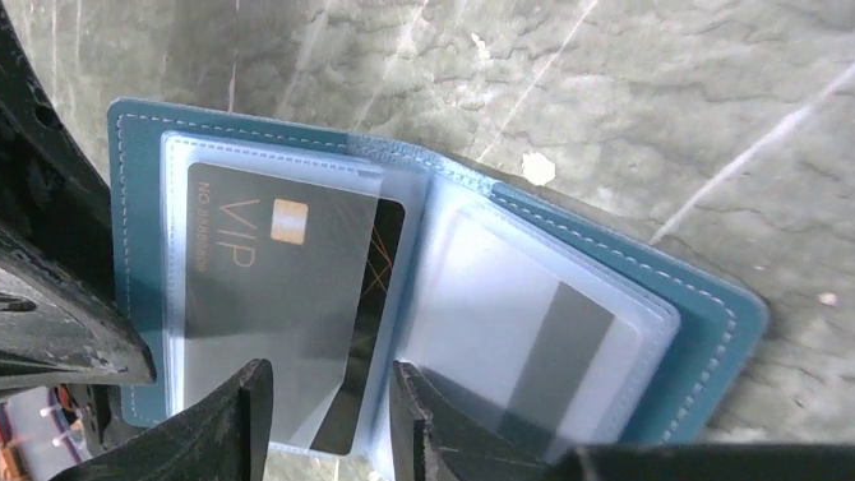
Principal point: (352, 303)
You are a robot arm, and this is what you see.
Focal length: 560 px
### The dark credit card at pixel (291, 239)'s position minus the fingertip position, in camera axes x right, y forward, z up, units of cm: what is it?
(-1.0, -0.8, 3.5)

